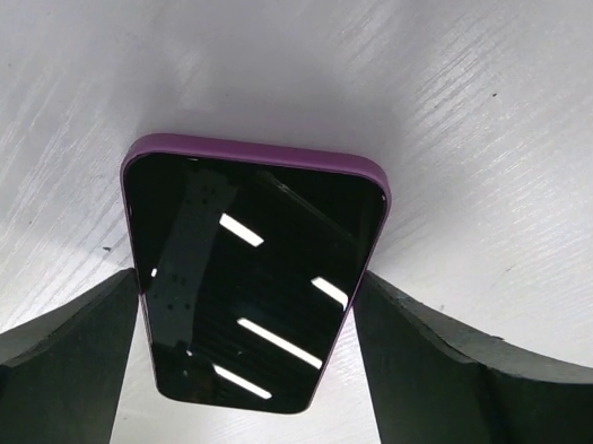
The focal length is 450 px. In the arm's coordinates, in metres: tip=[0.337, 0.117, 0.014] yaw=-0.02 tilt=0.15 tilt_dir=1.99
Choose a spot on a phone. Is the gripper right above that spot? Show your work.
Phone: pixel (253, 236)
Going straight down, the gripper lands at: (244, 278)
Gap right in the image ≈ 0.003 m
Gap up in the image ≈ 0.026 m
Image right, in the arm's axes = (cos(yaw), sin(yaw)) = (cos(-0.02), sin(-0.02)) = (1.000, -0.020)
Image up, in the arm's axes = (-sin(yaw), cos(yaw)) = (0.020, 1.000)
Move = gap right × image right + gap up × image up = 0.003 × (1.000, -0.020) + 0.026 × (0.020, 1.000) = (0.004, 0.026) m
Goal = tip + move = (0.337, 0.117) + (0.004, 0.026) = (0.341, 0.143) m
Distance to move = √(0.004² + 0.026²) = 0.026 m
Lined up (within 0.02 m)? 0.026 ≥ 0.02, so no
